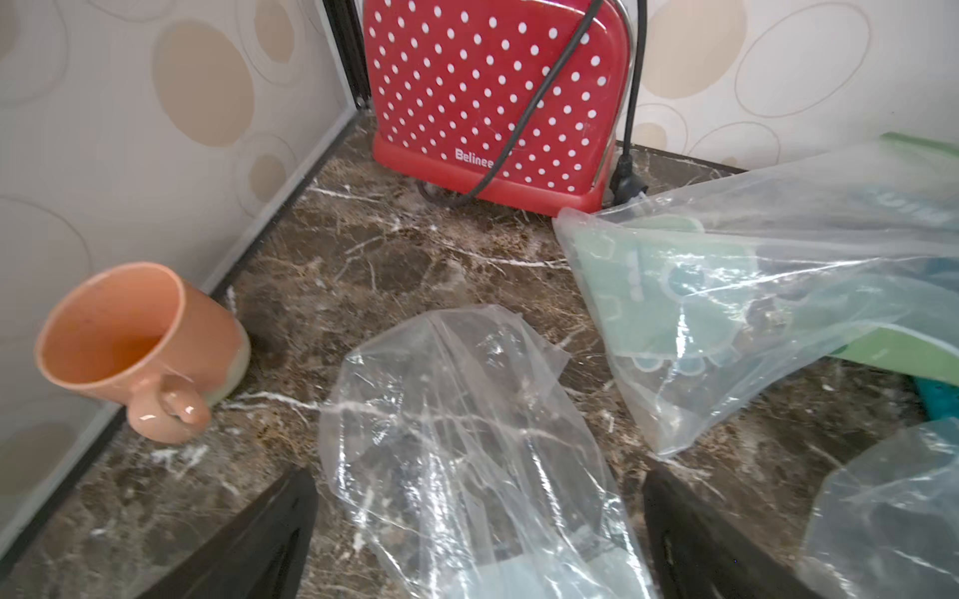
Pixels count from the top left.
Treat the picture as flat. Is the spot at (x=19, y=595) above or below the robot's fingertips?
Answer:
below
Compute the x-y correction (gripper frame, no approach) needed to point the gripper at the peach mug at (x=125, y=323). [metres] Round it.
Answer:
left 0.28, down 0.05
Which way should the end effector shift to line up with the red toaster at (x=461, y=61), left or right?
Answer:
left
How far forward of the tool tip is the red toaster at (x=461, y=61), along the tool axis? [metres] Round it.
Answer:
0.28
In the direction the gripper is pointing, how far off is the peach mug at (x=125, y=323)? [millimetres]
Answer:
165
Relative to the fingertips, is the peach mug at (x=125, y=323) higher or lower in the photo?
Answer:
higher
